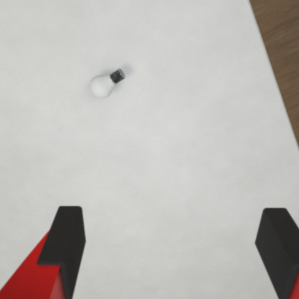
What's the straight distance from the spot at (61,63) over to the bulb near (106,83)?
about 5.5 cm

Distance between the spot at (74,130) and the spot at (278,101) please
about 22.9 cm

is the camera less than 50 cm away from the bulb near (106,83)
yes

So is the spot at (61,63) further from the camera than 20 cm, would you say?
yes

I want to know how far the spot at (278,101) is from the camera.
about 32.3 cm

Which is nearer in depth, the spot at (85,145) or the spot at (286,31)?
the spot at (85,145)

